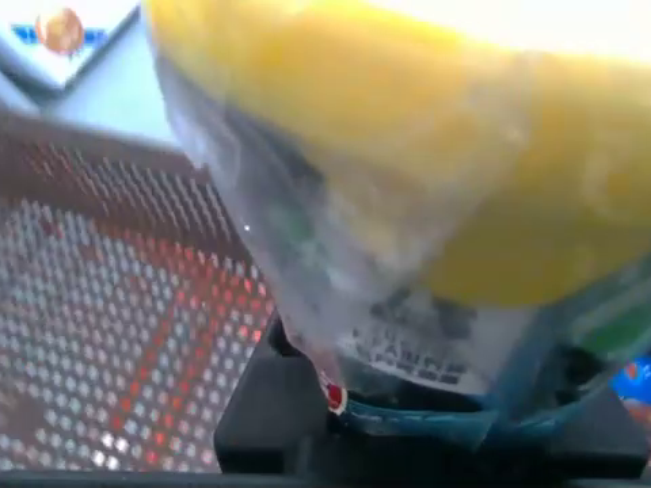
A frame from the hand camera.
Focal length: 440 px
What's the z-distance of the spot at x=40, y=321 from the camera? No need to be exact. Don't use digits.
thirty-three centimetres

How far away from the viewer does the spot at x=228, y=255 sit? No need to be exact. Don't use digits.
thirty-three centimetres

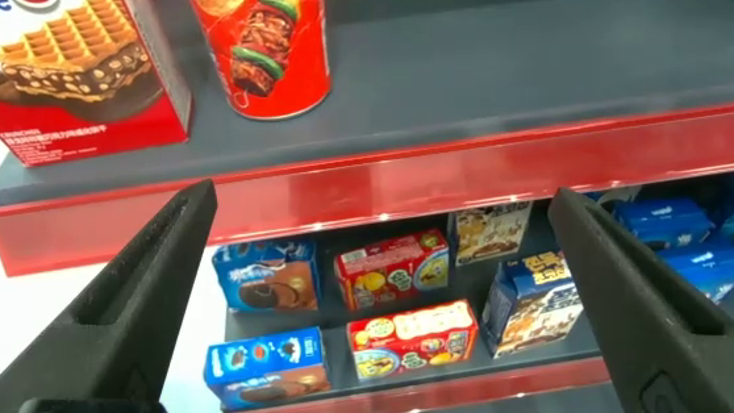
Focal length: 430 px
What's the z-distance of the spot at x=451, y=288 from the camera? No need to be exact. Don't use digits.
sixty-two centimetres

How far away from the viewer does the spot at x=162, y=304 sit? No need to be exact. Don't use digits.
nine centimetres

